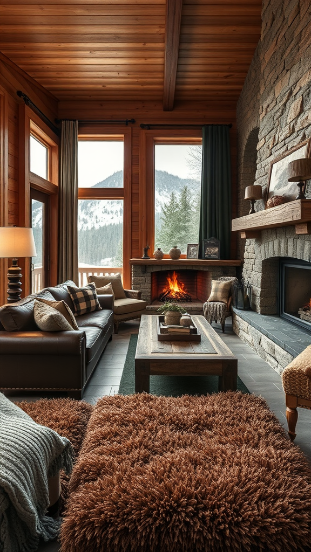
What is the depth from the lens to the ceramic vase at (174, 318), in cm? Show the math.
Edges: (164, 316), (181, 316)
True size across the line of sight ≈ 16.3 cm
Size in pixels = 181 - 164 = 17 px
Focal length ≈ 340 px
Distance = focal length · true size / size in pixels = 340 · 16.3 / 17 = 326.0 cm
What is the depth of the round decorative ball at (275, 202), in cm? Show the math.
Edges: (265, 207), (285, 200)
True size across the line of sight ≈ 22.1 cm
Size in pixels = √((285 - 265)² + (207 - 200)²) = 21 px
Distance = focal length · true size / size in pixels = 340 · 22.1 / 21 = 357.8 cm
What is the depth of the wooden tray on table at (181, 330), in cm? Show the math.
Edges: (157, 333), (200, 334)
True size across the line of sight ≈ 37.3 cm
Size in pixels = √((200 - 157)² + (334 - 333)²) = 43 px
Distance = focal length · true size / size in pixels = 340 · 37.3 / 43 = 294.9 cm
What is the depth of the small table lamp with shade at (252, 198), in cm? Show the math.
Edges: (252, 185), (254, 212)
True size across the line of sight ≈ 33.6 cm
Size in pixels = √((254 - 252)² + (212 - 185)²) = 27 px
Distance = focal length · true size / size in pixels = 340 · 33.6 / 27 = 423.1 cm
